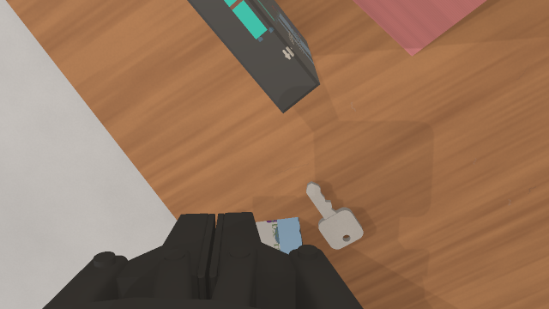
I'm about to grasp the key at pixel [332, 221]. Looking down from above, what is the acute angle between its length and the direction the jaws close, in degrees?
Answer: about 57 deg
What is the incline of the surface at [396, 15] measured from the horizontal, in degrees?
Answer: about 32 deg
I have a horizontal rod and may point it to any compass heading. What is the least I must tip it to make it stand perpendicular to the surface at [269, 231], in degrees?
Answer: about 56 deg
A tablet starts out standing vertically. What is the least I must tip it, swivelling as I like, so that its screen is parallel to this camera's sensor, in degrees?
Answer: about 69 deg
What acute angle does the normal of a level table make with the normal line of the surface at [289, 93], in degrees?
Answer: about 0 deg
